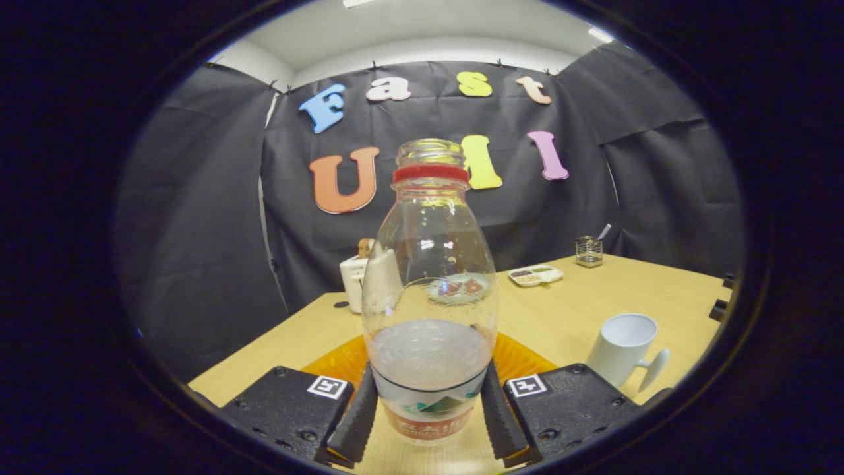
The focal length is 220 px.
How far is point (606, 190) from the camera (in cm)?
81.7
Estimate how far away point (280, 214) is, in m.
0.76
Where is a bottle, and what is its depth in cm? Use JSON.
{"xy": [429, 278], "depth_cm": 7.4}
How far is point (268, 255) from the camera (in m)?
0.74
